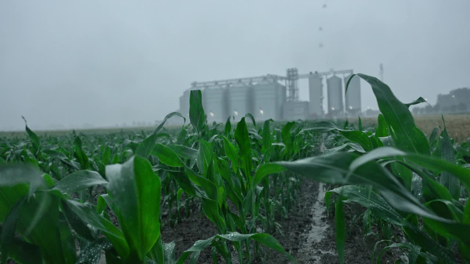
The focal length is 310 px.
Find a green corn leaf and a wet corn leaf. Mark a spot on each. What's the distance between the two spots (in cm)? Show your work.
Green corn leaf: pixel (389, 217), depth: about 102.0 cm
Wet corn leaf: pixel (237, 238), depth: about 98.8 cm
Difference in the image plane: about 49.5 cm
Depth difference = 102.0 - 98.8 = 3.2 cm
Distance = sqrt(difference in the image plane^2 + depth difference^2) = sqrt(49.5^2 + 3.2^2) = 49.6 cm
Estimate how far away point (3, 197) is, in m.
0.819
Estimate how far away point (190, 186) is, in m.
1.261
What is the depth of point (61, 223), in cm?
85.2
